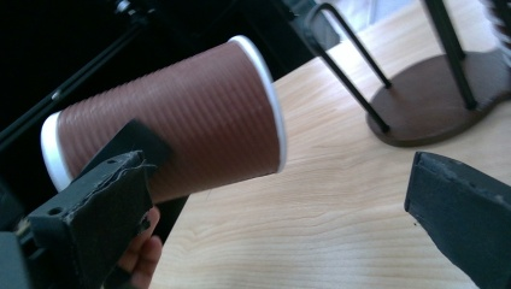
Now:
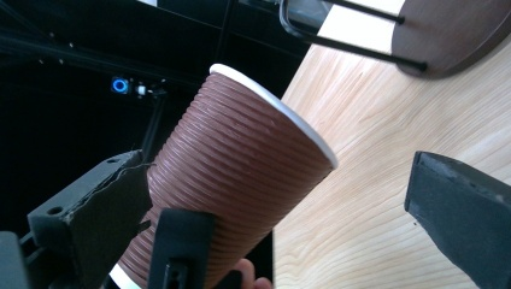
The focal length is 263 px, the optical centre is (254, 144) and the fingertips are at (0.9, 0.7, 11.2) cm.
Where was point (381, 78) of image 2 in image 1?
[349, 121]
